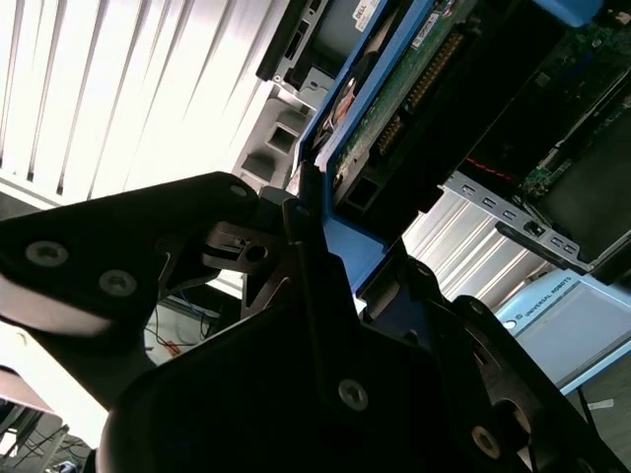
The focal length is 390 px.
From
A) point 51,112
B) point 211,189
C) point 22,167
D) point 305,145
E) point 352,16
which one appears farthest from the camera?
point 22,167

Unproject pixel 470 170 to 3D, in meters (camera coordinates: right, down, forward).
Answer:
(0.127, -0.051, 0.316)

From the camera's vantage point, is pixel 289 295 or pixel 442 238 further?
pixel 442 238

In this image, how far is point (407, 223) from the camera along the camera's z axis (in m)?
0.13

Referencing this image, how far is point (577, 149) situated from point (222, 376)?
510mm

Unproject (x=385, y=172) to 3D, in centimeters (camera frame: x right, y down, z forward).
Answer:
(2.2, -1.9, 12.1)

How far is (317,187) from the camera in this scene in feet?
0.46

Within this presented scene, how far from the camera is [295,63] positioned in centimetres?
27.6

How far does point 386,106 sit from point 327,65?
0.18m

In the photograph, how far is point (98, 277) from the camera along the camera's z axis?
0.224ft

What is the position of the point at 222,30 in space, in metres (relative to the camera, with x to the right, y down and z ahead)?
(-0.099, -0.219, 0.416)

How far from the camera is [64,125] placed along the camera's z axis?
18.90 inches

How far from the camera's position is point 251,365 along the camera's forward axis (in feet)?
0.23

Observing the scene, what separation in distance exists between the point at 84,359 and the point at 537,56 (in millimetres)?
123

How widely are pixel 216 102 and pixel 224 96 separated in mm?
13

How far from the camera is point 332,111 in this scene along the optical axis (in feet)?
0.68

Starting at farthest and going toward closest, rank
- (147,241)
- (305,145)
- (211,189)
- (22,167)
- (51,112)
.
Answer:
1. (22,167)
2. (51,112)
3. (305,145)
4. (211,189)
5. (147,241)

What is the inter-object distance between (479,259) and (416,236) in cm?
10.1

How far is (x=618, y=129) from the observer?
41.9 centimetres

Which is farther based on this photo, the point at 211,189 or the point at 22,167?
the point at 22,167

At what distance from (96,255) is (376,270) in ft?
0.29

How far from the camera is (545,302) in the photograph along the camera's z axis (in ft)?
1.74

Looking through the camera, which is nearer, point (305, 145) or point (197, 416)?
point (197, 416)
